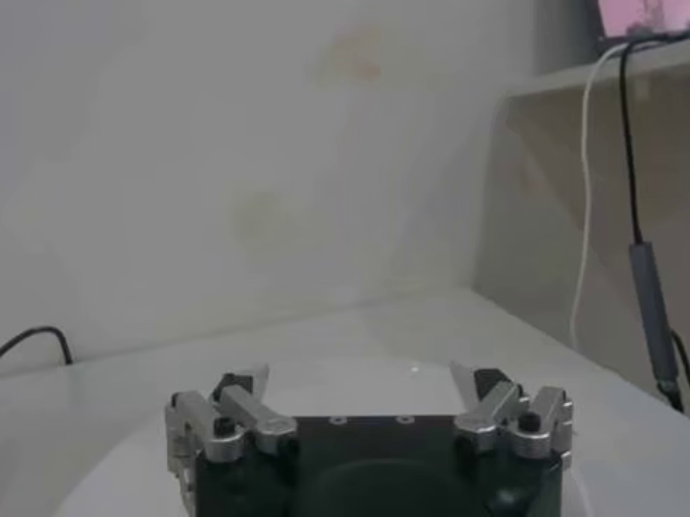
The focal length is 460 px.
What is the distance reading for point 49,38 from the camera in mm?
491

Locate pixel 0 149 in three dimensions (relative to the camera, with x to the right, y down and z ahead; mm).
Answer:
(-377, -119, 499)

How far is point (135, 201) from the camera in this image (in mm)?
544

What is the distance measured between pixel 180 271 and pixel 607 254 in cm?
63.6

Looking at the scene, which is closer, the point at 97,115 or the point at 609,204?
the point at 97,115

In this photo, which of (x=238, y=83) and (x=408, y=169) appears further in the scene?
(x=408, y=169)

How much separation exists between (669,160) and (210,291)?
705 millimetres

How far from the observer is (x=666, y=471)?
0.948 feet

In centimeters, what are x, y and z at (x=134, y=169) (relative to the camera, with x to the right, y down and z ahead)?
(-24.6, -10.4, 53.7)

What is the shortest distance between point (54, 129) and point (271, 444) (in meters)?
0.513

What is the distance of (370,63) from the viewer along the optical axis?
0.584 m

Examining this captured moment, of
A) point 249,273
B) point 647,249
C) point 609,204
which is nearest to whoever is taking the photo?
point 647,249

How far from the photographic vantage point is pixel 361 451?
0.147 meters

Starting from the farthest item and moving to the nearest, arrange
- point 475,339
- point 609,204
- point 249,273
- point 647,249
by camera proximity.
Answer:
1. point 609,204
2. point 249,273
3. point 475,339
4. point 647,249

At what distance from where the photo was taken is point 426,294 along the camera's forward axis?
2.144 feet

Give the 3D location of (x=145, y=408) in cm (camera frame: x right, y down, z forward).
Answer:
(-19.2, 14.4, 43.8)

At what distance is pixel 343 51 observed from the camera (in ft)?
1.878

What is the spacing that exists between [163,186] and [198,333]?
19.0 centimetres

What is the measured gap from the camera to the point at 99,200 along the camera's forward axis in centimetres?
53.3

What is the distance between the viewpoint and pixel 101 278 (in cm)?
55.1

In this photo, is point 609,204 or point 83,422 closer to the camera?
point 83,422

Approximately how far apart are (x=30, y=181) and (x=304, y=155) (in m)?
0.313

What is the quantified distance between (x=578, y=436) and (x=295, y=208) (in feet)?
1.312
